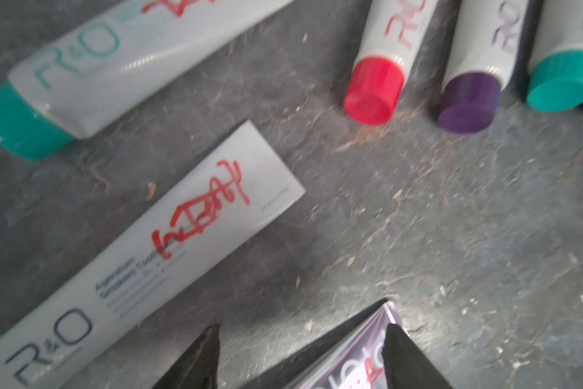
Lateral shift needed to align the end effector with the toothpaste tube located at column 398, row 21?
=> right by 2.0 inches
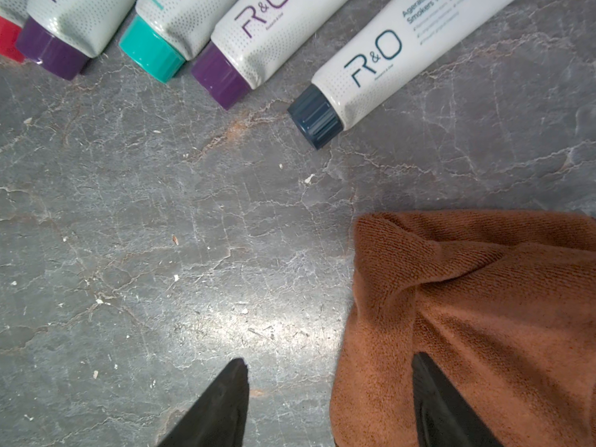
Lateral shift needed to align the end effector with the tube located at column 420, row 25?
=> right by 1.7 inches
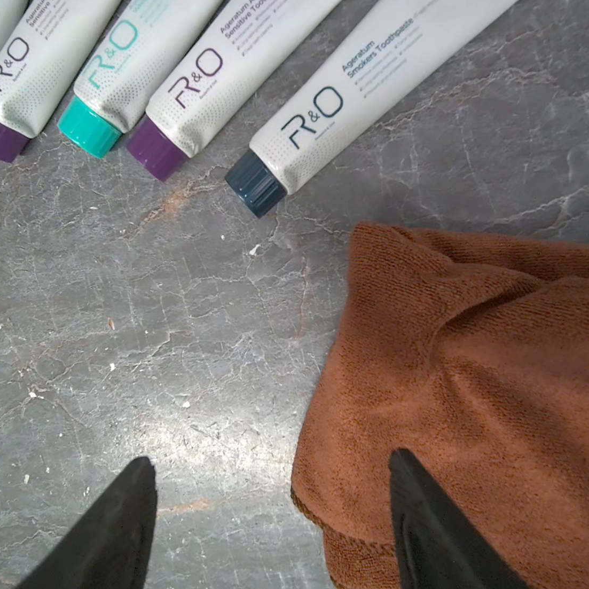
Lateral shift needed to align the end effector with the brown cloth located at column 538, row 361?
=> right by 4.3 inches
